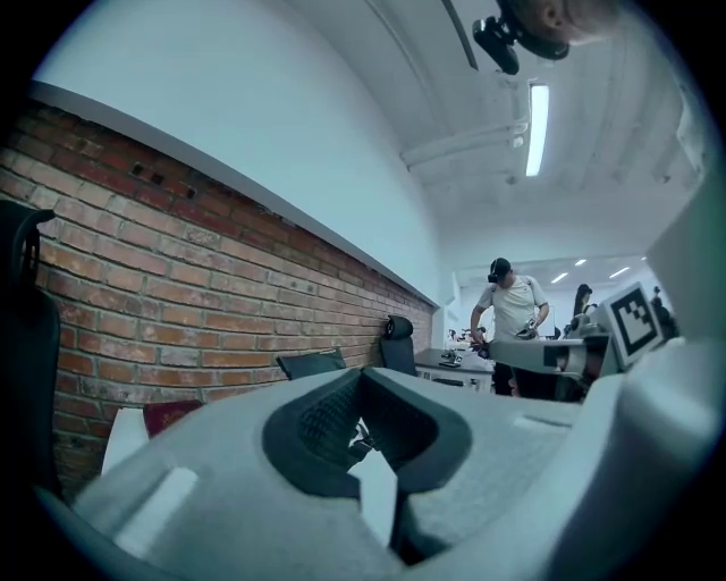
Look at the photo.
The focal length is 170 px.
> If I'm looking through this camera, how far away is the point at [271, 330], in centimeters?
56.6 cm
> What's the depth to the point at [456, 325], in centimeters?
407.4 cm
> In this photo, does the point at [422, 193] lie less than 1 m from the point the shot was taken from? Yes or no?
no
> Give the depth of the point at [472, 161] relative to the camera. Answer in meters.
1.662 m
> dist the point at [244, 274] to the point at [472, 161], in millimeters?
2641 mm
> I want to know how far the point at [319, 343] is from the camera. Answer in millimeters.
749 mm
